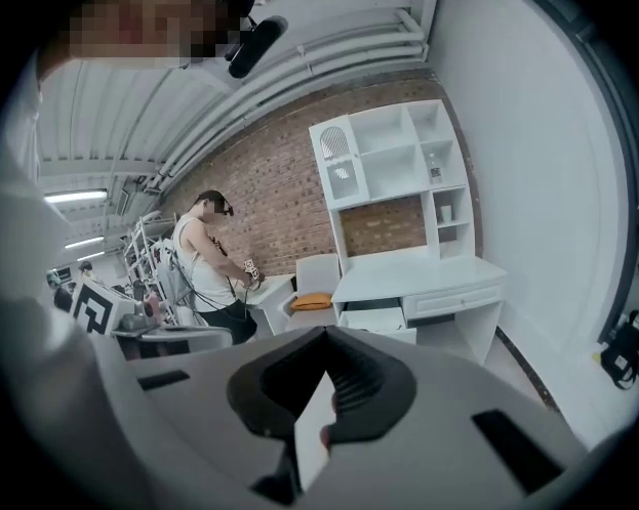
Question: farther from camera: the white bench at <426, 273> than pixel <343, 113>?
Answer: Nope.

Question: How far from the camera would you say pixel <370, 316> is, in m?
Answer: It's about 0.842 metres away.

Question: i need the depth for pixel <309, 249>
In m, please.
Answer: 1.521 metres.

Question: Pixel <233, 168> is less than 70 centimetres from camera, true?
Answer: Nope.

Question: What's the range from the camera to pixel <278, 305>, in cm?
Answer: Close to 128.5 centimetres.

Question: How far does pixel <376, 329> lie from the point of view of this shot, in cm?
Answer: 77.8 centimetres from the camera.

